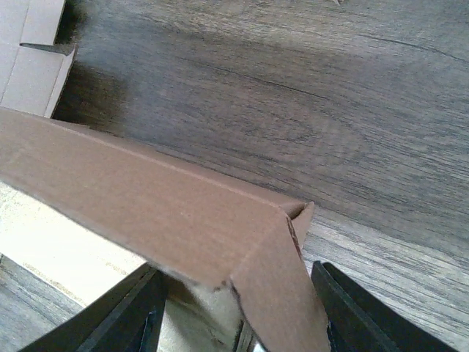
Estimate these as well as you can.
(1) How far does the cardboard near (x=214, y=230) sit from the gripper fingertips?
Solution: 2.5 centimetres
